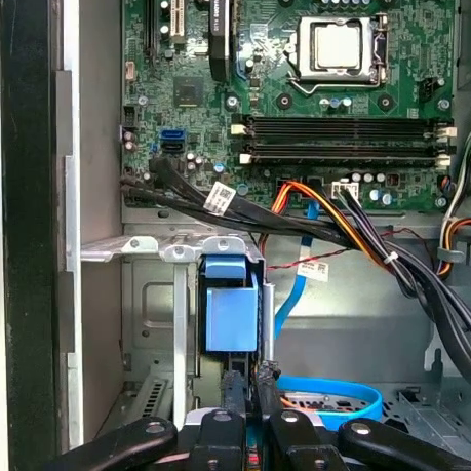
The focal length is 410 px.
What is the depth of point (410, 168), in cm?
30.3
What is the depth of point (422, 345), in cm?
32.7
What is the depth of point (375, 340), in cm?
32.7
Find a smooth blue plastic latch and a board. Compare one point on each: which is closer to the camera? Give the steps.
Smooth blue plastic latch: at (231, 307), depth ~ 16.7 cm
Board: at (421, 25), depth ~ 29.6 cm
Depths: 16.7 < 29.6
Answer: smooth blue plastic latch
